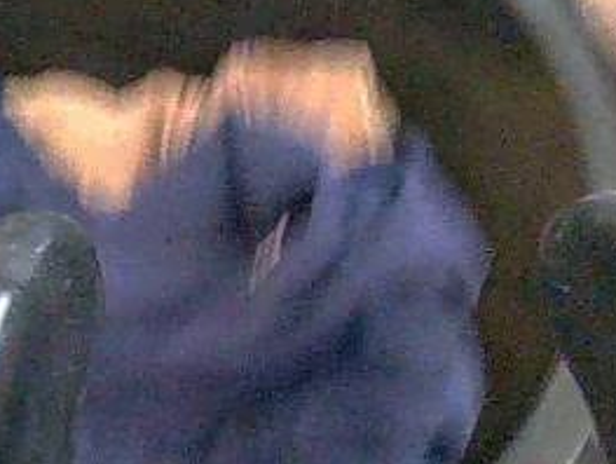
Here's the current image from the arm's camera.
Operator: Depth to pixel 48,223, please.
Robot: about 9cm
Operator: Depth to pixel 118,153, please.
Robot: about 32cm
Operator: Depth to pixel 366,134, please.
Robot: about 29cm
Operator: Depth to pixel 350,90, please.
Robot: about 30cm
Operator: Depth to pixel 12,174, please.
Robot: about 26cm
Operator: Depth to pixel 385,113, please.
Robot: about 31cm
